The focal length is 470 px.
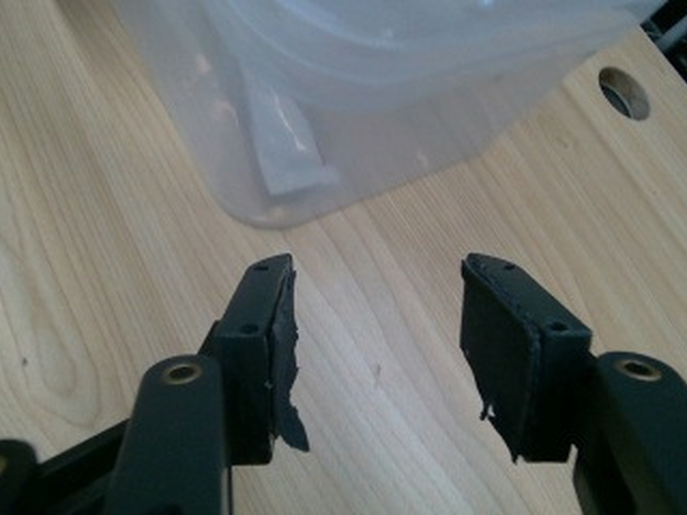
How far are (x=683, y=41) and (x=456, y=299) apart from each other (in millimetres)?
1733

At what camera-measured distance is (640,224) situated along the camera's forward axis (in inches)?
11.63

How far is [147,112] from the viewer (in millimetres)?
207

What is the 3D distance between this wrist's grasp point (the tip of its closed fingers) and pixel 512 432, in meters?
0.045

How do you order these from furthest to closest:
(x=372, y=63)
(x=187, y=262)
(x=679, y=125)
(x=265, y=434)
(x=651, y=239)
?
1. (x=679, y=125)
2. (x=651, y=239)
3. (x=187, y=262)
4. (x=372, y=63)
5. (x=265, y=434)

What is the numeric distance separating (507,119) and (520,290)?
17.3cm

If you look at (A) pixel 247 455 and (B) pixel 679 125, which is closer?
(A) pixel 247 455

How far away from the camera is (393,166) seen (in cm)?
21.7

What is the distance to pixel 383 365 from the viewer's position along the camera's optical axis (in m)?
0.201

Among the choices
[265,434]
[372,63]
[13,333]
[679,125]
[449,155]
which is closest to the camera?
[265,434]

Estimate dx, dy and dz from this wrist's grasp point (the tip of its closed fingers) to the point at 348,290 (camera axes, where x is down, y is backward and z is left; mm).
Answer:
(8, -96, 6)

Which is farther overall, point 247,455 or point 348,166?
point 348,166

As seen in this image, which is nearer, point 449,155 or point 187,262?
point 187,262

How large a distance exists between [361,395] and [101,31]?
0.203m

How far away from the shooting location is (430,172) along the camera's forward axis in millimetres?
248

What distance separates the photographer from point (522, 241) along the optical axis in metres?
0.254

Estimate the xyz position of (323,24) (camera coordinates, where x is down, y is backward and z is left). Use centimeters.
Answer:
(-5.6, -11.2, 0.5)

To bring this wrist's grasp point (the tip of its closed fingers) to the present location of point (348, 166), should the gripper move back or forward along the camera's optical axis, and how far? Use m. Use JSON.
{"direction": "forward", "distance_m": 0.090}

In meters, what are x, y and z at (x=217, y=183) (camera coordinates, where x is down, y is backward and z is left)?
(-0.033, -0.205, 0.055)

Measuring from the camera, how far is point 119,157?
0.195m

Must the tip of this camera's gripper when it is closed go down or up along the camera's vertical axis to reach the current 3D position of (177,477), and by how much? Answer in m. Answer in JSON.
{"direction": "down", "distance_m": 0.017}

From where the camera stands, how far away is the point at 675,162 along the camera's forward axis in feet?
1.098

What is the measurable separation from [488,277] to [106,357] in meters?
0.139

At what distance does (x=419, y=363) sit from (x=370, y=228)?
0.067m

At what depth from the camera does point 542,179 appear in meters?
0.279

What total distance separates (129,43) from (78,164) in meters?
0.069

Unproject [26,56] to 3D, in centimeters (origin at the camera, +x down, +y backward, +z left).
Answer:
(-8.6, -19.7, 13.5)
